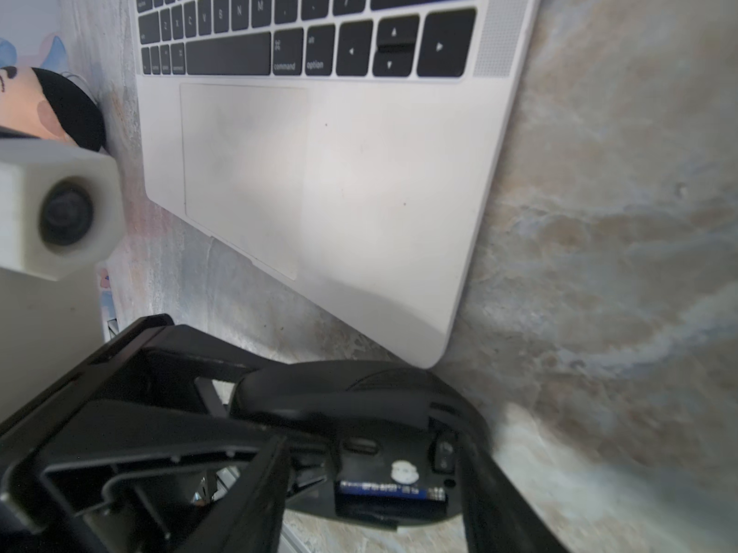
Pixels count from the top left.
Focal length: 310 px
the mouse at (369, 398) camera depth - 11 cm.
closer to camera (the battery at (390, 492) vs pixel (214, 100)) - The battery at (390, 492).
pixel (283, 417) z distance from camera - 11 cm.
